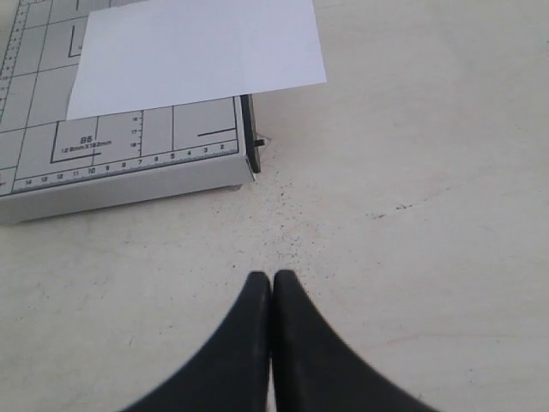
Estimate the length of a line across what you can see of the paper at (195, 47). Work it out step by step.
Real size: about 16.6 cm
Edges: (79, 64), (317, 30)
Size in the image = sqrt((317 - 79)^2 + (64 - 30)^2) = 240 px
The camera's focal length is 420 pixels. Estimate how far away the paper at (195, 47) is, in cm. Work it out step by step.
Depth = focal length * real size / size in the image = 420 * 16.6 / 240 = 29.1 cm
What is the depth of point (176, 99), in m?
0.269
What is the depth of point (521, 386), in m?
0.198
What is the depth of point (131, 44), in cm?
30.0
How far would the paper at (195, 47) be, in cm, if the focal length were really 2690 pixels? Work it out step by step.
Depth = focal length * real size / size in the image = 2690 * 16.6 / 240 = 186.1 cm
